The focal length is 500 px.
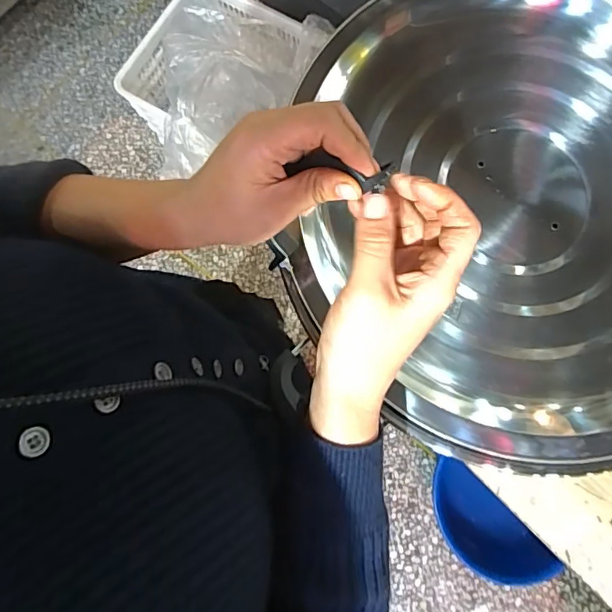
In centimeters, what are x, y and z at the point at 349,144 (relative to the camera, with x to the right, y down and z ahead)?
(2.3, -8.6, 24.5)

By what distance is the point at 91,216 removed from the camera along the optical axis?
31.8 centimetres

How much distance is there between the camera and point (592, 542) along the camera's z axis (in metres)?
0.599

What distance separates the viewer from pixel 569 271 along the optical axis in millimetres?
422

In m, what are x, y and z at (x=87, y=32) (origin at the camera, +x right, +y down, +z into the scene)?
(-0.673, -0.866, 1.487)

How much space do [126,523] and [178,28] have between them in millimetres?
1158

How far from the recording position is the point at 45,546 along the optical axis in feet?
0.680

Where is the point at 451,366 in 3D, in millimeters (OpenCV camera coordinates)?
(119, 42, 405)

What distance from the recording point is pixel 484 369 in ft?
1.339

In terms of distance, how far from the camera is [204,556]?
235mm

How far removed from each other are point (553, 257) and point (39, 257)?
391mm

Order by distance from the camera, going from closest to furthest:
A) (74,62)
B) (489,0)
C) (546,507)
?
(489,0)
(546,507)
(74,62)

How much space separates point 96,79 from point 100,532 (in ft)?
5.175

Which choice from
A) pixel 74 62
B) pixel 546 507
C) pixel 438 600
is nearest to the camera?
pixel 546 507

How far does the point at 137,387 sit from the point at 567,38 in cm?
45.1

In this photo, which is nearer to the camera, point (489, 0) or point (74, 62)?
point (489, 0)

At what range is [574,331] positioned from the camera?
411 mm

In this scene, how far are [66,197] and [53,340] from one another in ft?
0.400

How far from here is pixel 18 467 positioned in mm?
216

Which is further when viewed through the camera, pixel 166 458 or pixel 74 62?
pixel 74 62

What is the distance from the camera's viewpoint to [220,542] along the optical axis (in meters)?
0.242

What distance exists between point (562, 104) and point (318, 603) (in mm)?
430

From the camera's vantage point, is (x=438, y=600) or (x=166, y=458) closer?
(x=166, y=458)
